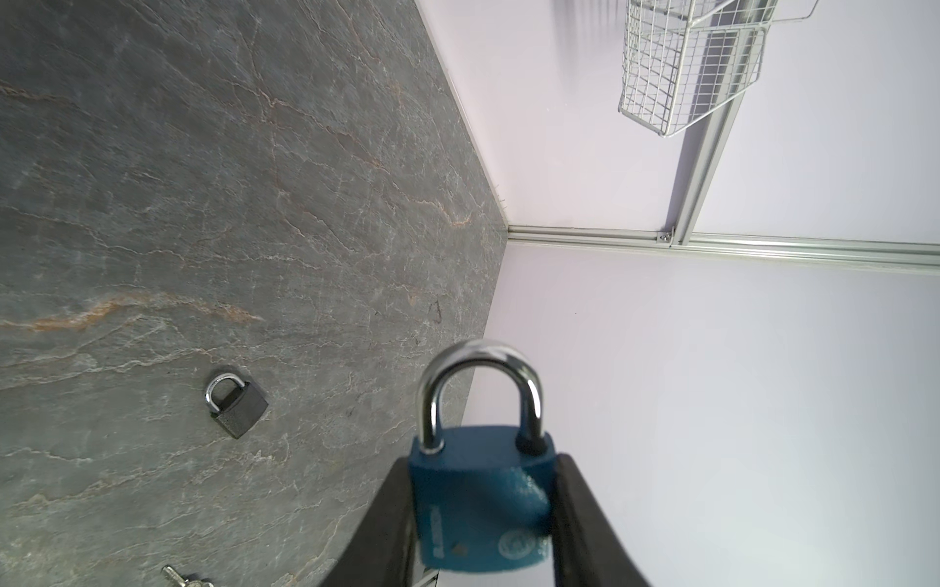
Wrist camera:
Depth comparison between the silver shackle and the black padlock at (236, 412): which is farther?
black padlock
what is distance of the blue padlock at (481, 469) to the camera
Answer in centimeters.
7.6
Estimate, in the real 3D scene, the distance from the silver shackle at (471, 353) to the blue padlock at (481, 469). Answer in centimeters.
2.5
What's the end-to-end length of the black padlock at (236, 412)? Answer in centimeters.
4.6
